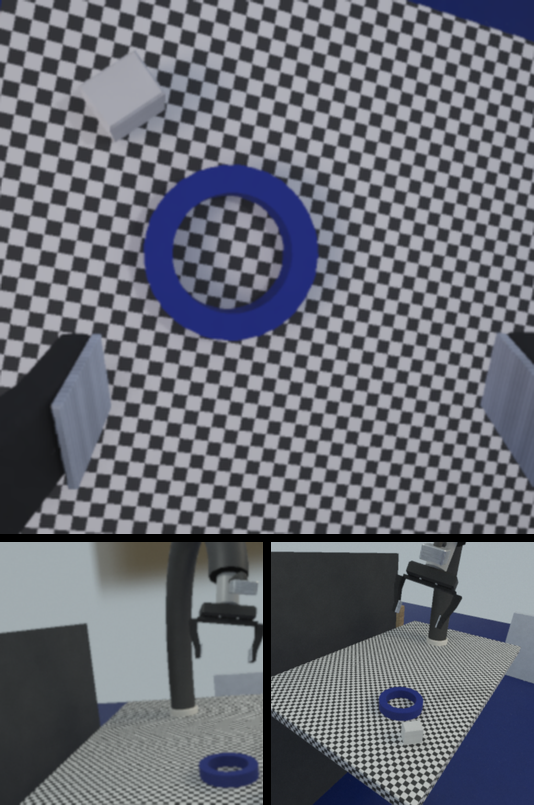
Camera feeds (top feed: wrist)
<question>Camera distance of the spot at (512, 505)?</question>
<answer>Looking through the camera, the spot at (512, 505) is about 393 millimeters away.</answer>
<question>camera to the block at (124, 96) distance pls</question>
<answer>The picture puts the block at (124, 96) at a depth of 279 millimeters.</answer>
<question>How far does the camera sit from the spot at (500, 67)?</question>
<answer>Measured from the camera, the spot at (500, 67) is 371 millimeters away.</answer>
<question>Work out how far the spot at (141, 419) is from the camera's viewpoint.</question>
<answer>The spot at (141, 419) has a depth from the camera of 328 millimeters.</answer>
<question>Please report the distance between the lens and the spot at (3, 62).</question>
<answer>The range from the camera to the spot at (3, 62) is 299 millimeters.</answer>
